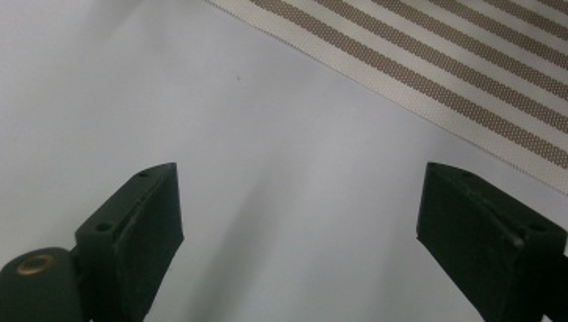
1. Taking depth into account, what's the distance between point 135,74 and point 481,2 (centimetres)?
Approx. 22.3 cm
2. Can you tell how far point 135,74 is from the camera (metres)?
Approx. 0.176 m
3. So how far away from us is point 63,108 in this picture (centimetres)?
Approx. 16.4 cm
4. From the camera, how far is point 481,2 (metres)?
Approx. 0.229 m
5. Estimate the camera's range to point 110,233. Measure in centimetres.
Approx. 6.2 cm
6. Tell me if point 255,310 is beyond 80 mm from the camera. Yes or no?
Yes
